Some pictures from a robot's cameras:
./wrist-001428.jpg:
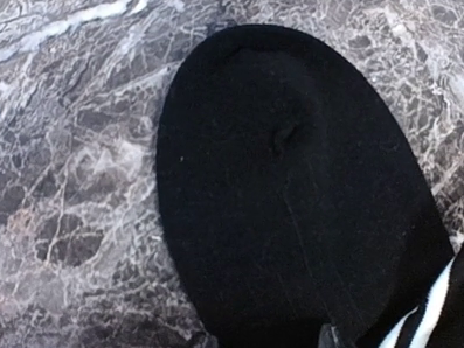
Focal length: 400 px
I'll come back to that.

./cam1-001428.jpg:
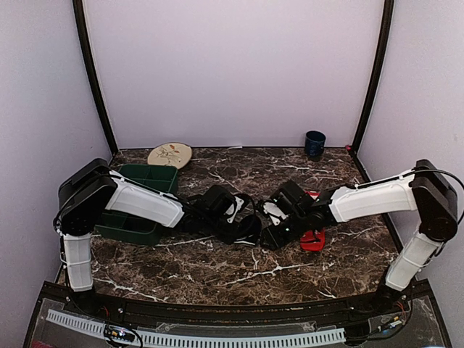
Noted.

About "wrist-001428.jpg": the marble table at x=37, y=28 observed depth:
11 cm
